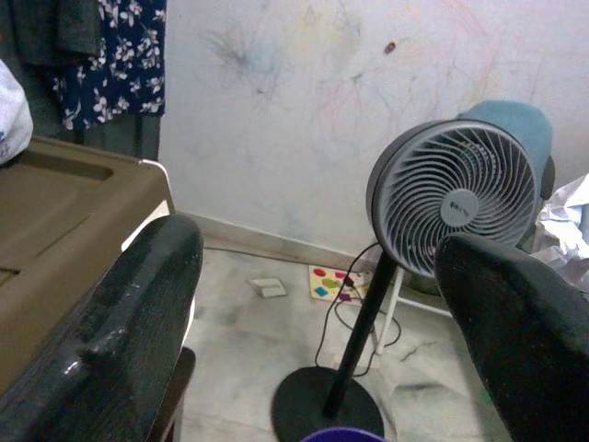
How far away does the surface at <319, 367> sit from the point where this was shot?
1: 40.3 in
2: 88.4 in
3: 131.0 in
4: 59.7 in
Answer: 1
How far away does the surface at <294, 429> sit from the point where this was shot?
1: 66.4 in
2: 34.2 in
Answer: 2
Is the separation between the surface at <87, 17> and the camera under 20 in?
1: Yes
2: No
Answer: 2
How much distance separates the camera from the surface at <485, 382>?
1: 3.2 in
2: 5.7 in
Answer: 1
